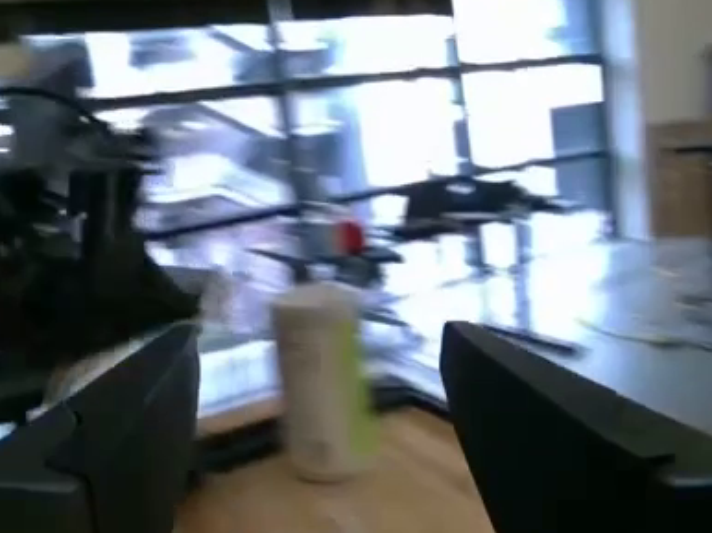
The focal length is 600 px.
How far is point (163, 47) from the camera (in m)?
3.488
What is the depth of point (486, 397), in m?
0.088
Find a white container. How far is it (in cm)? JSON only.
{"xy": [329, 423], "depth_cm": 67.4}
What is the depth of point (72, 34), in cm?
329.0
